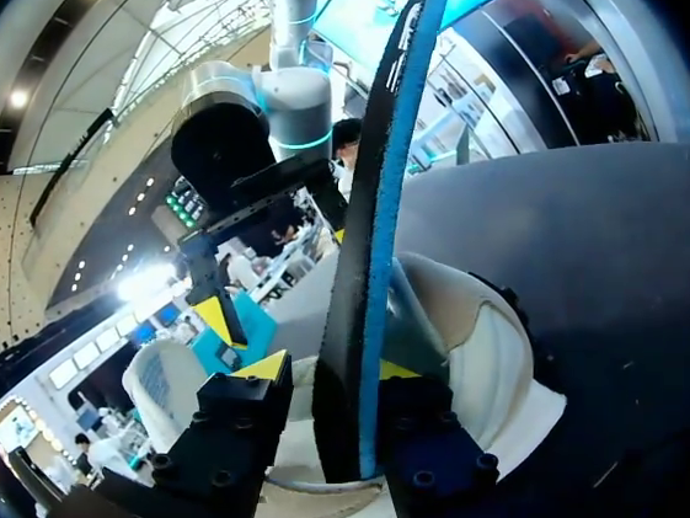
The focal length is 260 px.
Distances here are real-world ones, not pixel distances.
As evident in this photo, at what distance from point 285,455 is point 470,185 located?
483 millimetres

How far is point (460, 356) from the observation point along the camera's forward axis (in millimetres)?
79

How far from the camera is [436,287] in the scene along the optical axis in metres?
0.092

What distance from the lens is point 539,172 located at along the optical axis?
263 mm

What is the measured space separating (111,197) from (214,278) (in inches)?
256.96

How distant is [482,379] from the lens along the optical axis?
0.249 feet

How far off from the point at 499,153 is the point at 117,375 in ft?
21.997

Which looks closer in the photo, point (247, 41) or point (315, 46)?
point (315, 46)

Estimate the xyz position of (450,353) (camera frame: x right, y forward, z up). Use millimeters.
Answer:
(37, 81, -33)

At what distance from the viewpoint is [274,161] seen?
194mm

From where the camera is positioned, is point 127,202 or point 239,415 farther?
point 127,202

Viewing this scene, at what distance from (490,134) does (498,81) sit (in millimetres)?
412

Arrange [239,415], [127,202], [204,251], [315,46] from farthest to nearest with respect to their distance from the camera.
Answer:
1. [127,202]
2. [315,46]
3. [204,251]
4. [239,415]

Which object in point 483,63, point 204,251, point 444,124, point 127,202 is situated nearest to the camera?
point 204,251

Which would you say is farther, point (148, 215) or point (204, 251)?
point (148, 215)

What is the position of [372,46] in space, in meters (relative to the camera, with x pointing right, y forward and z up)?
(0.160, 0.980, 1.063)

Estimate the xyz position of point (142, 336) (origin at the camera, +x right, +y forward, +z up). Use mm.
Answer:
(-4546, 4382, -1808)

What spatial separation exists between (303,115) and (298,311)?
1.594 feet

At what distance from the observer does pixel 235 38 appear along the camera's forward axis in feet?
12.299

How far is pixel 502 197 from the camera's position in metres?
0.305

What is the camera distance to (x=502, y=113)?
4.491 ft

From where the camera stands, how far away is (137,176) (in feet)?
14.213

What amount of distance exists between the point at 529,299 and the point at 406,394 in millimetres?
151
